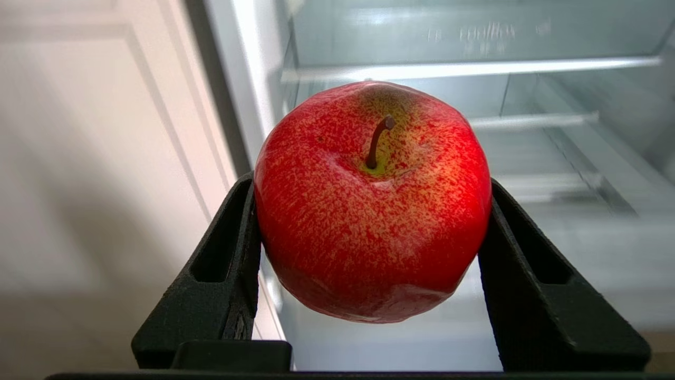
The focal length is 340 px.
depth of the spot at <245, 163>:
0.489 m
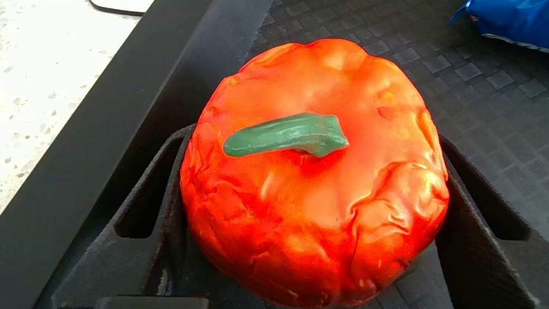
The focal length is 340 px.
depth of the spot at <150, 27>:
0.159 m
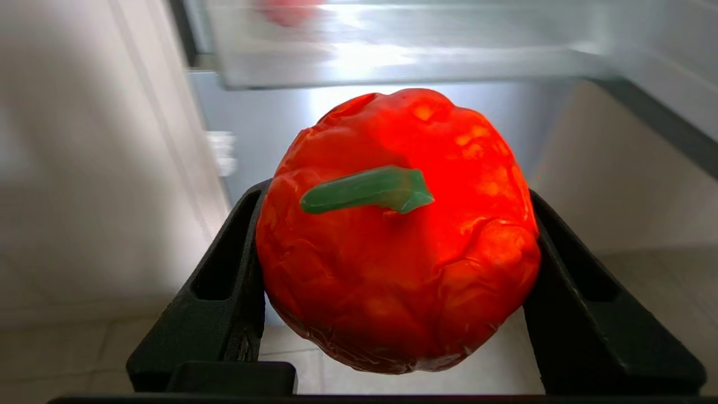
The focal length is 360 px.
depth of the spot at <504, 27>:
0.425 m
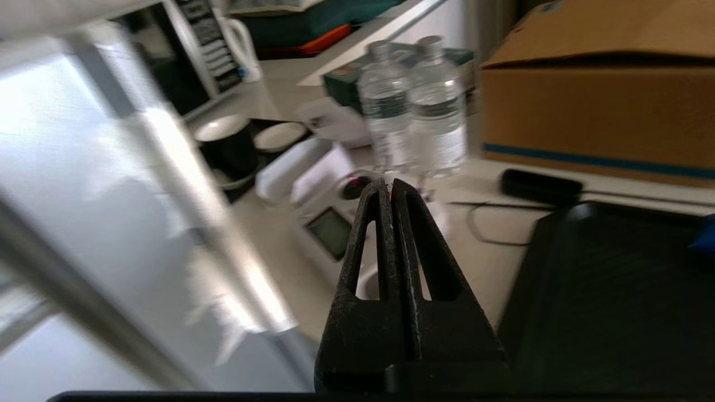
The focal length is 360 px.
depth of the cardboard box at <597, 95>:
0.441 m
